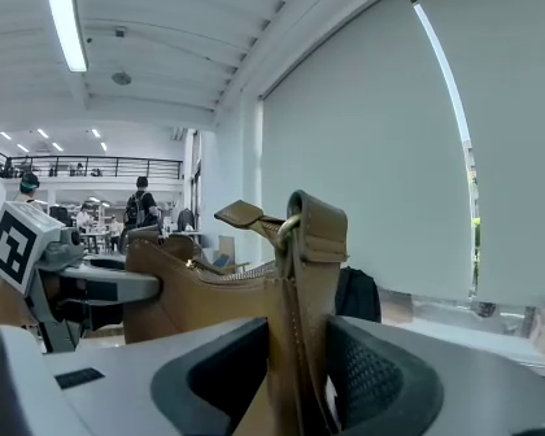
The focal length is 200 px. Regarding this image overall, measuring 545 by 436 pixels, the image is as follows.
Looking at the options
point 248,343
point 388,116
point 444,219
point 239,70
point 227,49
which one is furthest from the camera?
point 239,70

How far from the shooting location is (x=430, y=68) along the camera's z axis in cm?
63.1

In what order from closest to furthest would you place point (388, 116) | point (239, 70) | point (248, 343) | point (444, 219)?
1. point (248, 343)
2. point (444, 219)
3. point (388, 116)
4. point (239, 70)

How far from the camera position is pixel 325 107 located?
126.4 cm

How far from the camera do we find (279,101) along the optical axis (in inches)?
68.92

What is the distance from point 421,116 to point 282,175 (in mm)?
1185

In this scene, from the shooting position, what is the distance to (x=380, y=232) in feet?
3.130

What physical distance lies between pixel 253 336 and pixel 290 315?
22mm

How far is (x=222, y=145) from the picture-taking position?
2.636 meters

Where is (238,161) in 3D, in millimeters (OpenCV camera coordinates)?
(-381, -612, 2113)

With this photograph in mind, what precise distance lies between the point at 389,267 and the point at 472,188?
0.562 metres

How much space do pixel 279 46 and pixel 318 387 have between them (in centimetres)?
211.4

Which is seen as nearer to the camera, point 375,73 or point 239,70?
point 375,73

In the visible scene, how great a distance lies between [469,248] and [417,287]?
31.8cm

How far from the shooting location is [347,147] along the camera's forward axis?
1.125 metres

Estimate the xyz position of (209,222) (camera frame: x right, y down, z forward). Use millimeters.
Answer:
(-1027, 73, 3190)

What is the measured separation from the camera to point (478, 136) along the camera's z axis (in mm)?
507

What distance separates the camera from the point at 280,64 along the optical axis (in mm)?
1585

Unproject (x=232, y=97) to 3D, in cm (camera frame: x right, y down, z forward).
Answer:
(-53.5, -151.8, 229.6)

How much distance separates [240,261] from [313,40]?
2.175 m

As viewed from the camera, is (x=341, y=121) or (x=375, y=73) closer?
(x=375, y=73)

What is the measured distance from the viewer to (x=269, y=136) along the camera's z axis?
1.910 metres

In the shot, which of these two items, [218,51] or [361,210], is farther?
[218,51]
